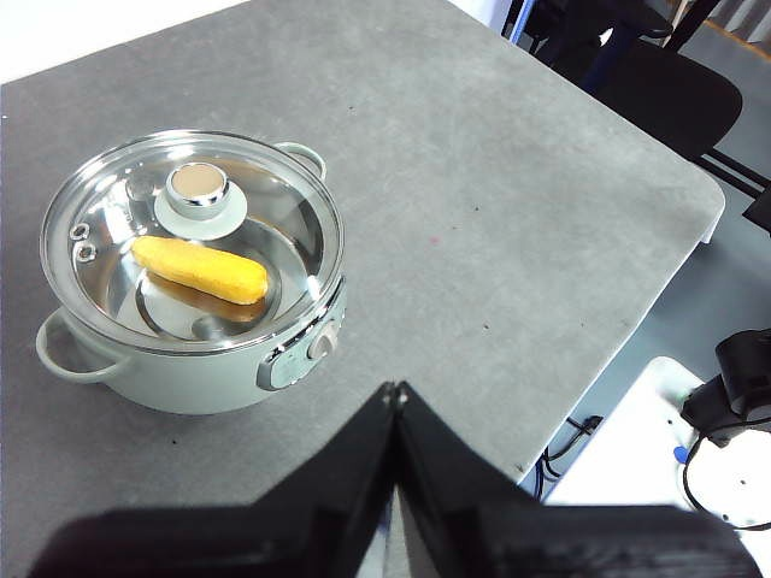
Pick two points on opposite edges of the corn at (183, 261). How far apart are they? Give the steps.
True size ≈ 12.4 cm
Endpoints: (132, 244), (266, 289)
Size in the image = √((266 − 132)² + (289 − 244)²) = 141 px
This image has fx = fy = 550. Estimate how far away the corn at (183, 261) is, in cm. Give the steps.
Depth = focal length × true size ÷ size in the image = 550 × 12.4 ÷ 141 = 48.4 cm
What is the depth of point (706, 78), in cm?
163.1
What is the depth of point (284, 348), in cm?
44.7
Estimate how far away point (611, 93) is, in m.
1.503
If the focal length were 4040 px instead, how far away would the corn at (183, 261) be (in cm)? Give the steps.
Depth = focal length × true size ÷ size in the image = 4040 × 12.4 ÷ 141 = 355.3 cm
